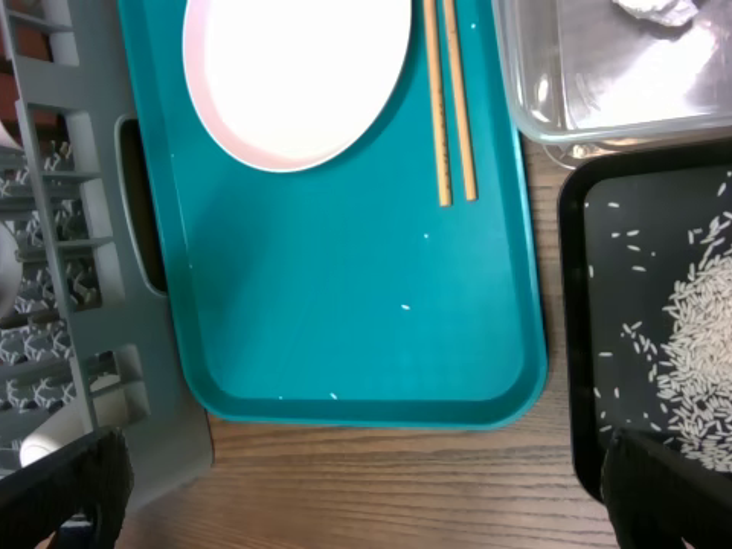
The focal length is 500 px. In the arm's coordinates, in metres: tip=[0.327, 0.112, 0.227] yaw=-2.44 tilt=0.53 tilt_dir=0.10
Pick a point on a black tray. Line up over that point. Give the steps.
Black tray: at (662, 182)
Where the gripper would land: (528, 285)
Gap right in the image ~ 0.065 m
Gap up in the image ~ 0.059 m
Image right, in the arm's axes = (cos(yaw), sin(yaw)) = (cos(-2.44), sin(-2.44)) = (-0.764, -0.645)
Image up, in the arm's axes = (-sin(yaw), cos(yaw)) = (0.645, -0.764)
Move = gap right * image right + gap up * image up = 0.065 * (-0.764, -0.645) + 0.059 * (0.645, -0.764) = (-0.012, -0.087) m
New position = tip + move = (0.327, 0.112) + (-0.012, -0.087) = (0.315, 0.025) m
Length of the move = sqrt((-0.012)**2 + (-0.087)**2) = 0.088 m
Already lined up (within 0.02 m)? 0.088 >= 0.02, so no
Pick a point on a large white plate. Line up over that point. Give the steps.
Large white plate: at (293, 61)
Where the gripper would land: (528, 285)
Gap right in the image ~ -0.171 m
Gap up in the image ~ 0.148 m
Image right, in the arm's axes = (cos(yaw), sin(yaw)) = (cos(-2.44), sin(-2.44)) = (-0.764, -0.645)
Image up, in the arm's axes = (-sin(yaw), cos(yaw)) = (0.645, -0.764)
Move = gap right * image right + gap up * image up = -0.171 * (-0.764, -0.645) + 0.148 * (0.645, -0.764) = (0.226, -0.003) m
New position = tip + move = (0.327, 0.112) + (0.226, -0.003) = (0.553, 0.109) m
Length of the move = sqrt(0.226**2 + (-0.003)**2) = 0.226 m
Already lined up (within 0.02 m)? 0.226 >= 0.02, so no
